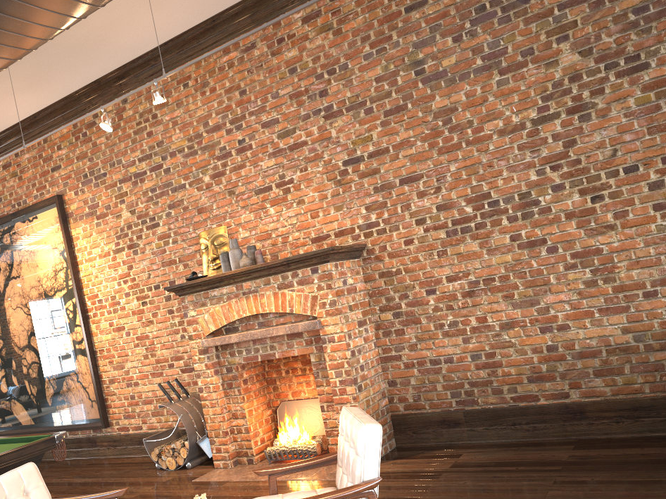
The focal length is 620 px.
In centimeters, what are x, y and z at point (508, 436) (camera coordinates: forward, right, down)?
(514, 147, 156)

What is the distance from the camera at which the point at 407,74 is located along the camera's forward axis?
549 centimetres

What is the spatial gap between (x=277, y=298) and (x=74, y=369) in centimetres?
382

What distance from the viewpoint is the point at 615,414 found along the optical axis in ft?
15.5

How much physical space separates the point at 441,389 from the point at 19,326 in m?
6.10

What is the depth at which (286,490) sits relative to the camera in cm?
497

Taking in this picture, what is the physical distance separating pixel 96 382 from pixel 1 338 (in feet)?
6.75

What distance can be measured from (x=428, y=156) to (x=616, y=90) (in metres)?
1.50

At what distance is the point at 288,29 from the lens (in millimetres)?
6080

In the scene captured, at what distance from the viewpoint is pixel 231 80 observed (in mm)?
6455

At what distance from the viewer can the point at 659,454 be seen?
4197mm

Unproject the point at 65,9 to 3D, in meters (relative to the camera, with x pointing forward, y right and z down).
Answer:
(4.18, -1.74, -1.56)

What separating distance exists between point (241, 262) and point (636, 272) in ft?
11.3

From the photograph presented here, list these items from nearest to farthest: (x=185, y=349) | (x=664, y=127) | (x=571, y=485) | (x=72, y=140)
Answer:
(x=571, y=485) → (x=664, y=127) → (x=185, y=349) → (x=72, y=140)

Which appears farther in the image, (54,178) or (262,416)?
(54,178)

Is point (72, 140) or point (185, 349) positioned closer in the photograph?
point (185, 349)

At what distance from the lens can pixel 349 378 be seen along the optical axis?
528cm

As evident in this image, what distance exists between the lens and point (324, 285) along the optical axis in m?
5.37

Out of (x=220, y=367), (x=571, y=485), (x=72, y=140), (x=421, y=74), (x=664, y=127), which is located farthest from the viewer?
(x=72, y=140)

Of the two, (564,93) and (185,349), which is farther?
(185,349)

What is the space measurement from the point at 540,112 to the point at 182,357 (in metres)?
4.52

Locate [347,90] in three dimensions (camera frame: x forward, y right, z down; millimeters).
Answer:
(5789, 129, -1433)

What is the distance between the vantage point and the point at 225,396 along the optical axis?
613 centimetres
